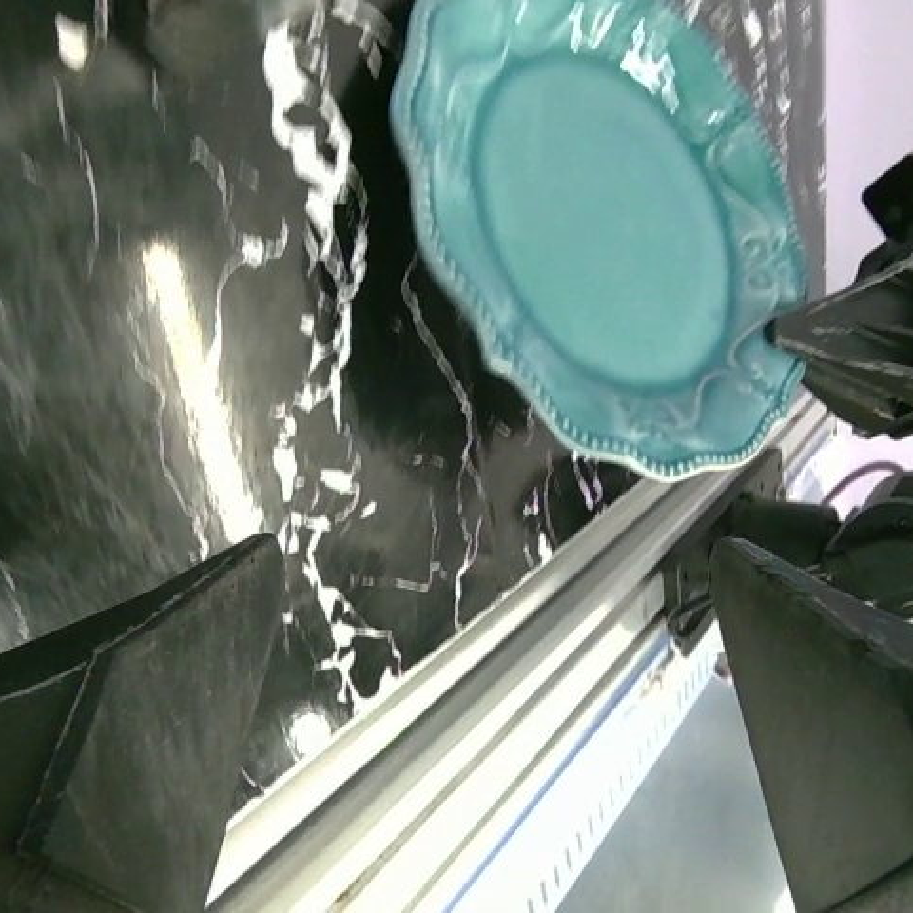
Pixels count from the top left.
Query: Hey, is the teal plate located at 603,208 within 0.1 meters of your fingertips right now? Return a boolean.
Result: false
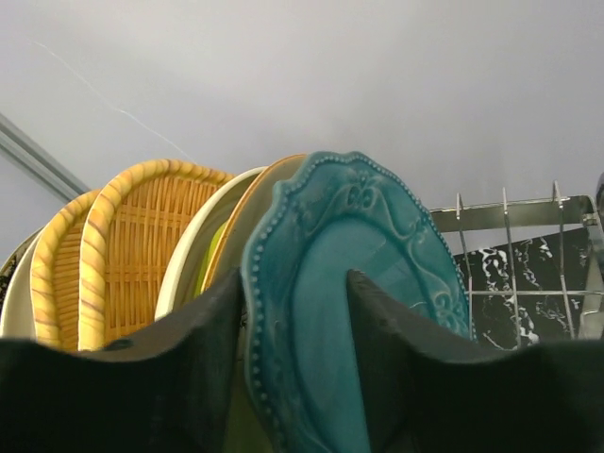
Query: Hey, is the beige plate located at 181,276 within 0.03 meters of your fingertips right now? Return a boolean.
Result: false
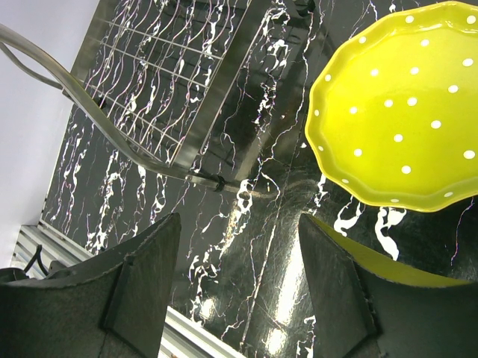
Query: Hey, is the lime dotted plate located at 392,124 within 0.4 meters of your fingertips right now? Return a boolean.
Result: true
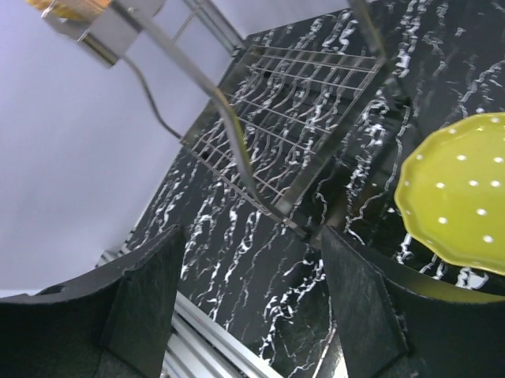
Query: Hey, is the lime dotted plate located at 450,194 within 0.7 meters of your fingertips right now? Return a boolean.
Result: true
